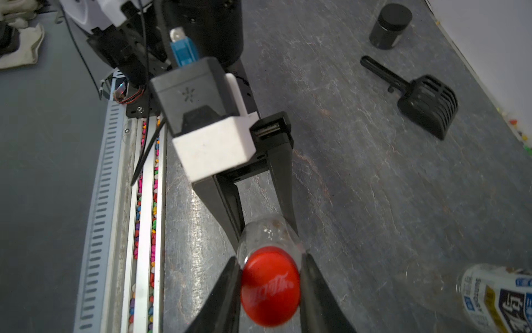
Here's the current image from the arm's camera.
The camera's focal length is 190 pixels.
> How far apart are the jaw tips and the red cap seen at (270, 291)?
9 millimeters.
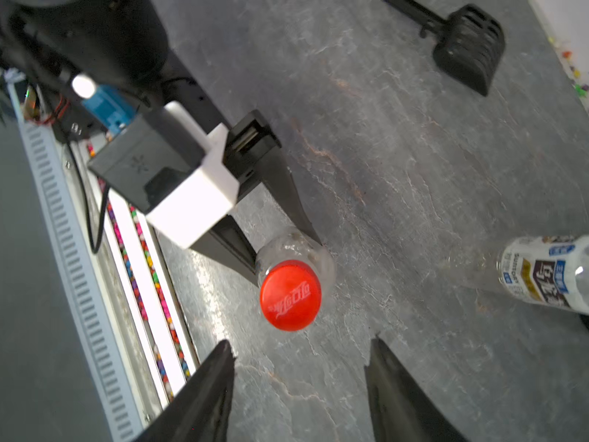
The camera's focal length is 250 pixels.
> How far apart are the jaw tips and the short bottle seen at (563, 279)?
245 millimeters.
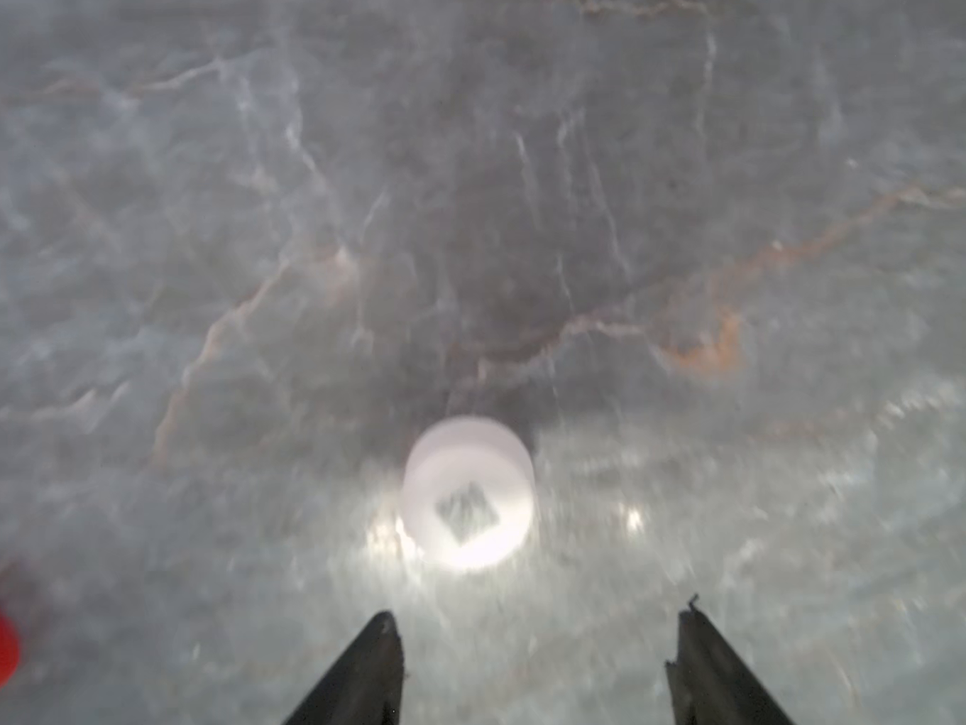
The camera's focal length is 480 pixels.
> How far apart are the jaw tips and the white cap seen at (469, 493)?
31 millimeters.
